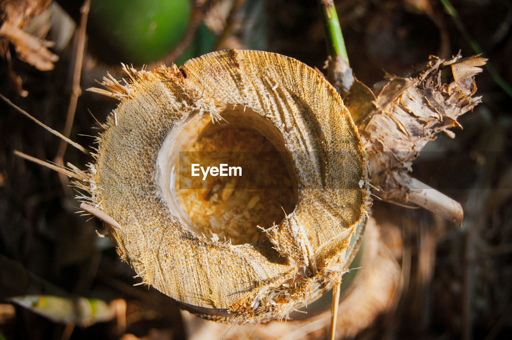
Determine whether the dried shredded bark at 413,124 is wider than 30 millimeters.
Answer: Yes
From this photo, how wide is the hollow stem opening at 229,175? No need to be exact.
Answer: 47 millimeters
